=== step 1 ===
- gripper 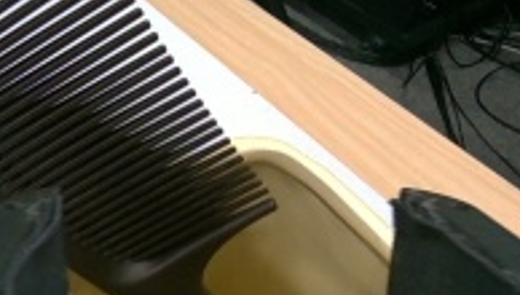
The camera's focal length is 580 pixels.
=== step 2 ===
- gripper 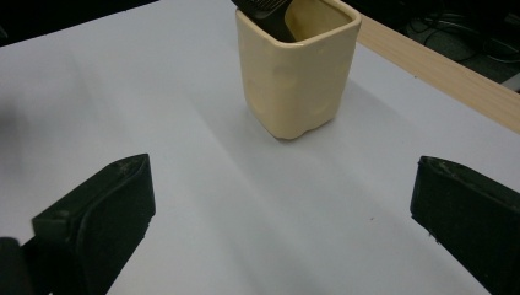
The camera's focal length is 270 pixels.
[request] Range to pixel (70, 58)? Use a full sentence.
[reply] Along the camera's viewing axis, pixel (70, 58) is 0.382 meters out.
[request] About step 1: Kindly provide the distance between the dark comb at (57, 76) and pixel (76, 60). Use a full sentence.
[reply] The distance from the dark comb at (57, 76) to pixel (76, 60) is 0.007 meters.
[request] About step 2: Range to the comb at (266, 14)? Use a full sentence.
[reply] The distance from the camera to the comb at (266, 14) is 0.215 meters.
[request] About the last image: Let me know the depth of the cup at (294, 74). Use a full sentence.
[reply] Looking through the camera, the cup at (294, 74) is about 0.200 meters away.
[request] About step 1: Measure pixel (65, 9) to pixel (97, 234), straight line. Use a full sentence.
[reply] The distance of pixel (65, 9) from pixel (97, 234) is about 0.043 meters.
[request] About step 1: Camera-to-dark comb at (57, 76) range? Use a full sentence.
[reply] The dark comb at (57, 76) has a depth from the camera of 0.106 meters.
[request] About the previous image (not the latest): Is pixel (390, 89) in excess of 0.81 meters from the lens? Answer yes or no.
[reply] Yes.
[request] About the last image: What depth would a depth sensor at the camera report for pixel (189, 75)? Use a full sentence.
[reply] The camera sees pixel (189, 75) at a depth of 0.344 meters.
